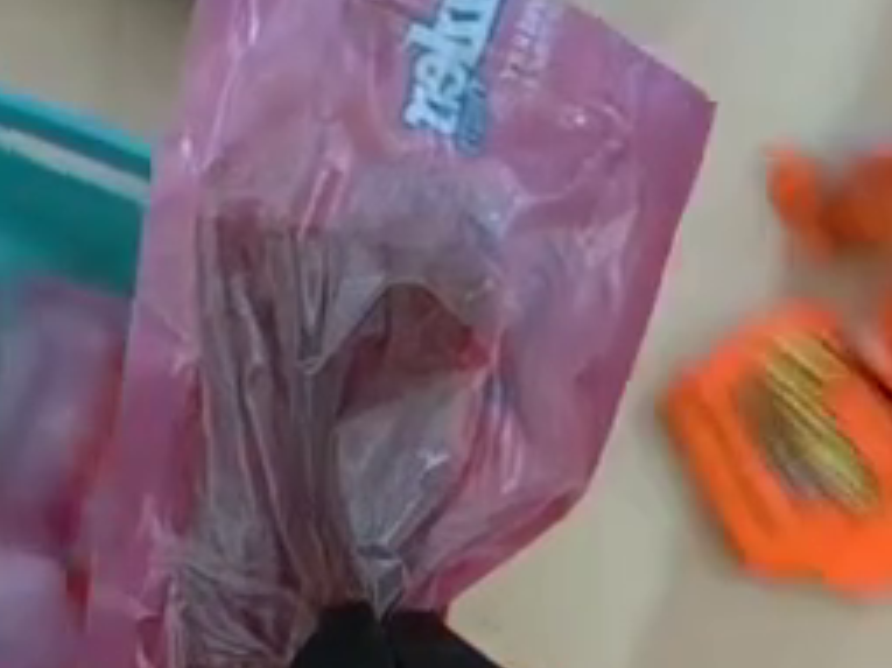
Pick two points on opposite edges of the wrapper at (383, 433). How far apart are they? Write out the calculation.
Physical size ≈ 5.0 cm
Edges: (125, 365), (584, 487)
Size in pixels = sqrt((584 - 125)^2 + (487 - 365)^2) = 475 px
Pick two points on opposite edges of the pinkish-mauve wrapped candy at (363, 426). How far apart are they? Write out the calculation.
Physical size ≈ 5.0 cm
Edges: (127, 364), (583, 485)
Size in pixels = sqrt((583 - 127)^2 + (485 - 364)^2) = 472 px
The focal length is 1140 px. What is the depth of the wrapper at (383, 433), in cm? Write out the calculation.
Depth = focal length * physical size / size in pixels = 1140 * 5.0 / 475 = 12.0 cm
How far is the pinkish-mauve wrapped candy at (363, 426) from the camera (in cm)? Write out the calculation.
Depth = focal length * physical size / size in pixels = 1140 * 5.0 / 472 = 12.1 cm
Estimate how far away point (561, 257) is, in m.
0.115
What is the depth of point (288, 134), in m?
0.110
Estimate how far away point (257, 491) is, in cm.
11.6
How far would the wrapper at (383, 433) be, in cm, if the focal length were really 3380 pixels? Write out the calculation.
Depth = focal length * physical size / size in pixels = 3380 * 5.0 / 475 = 35.6 cm
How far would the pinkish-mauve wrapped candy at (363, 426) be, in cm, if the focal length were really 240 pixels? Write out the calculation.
Depth = focal length * physical size / size in pixels = 240 * 5.0 / 472 = 2.5 cm
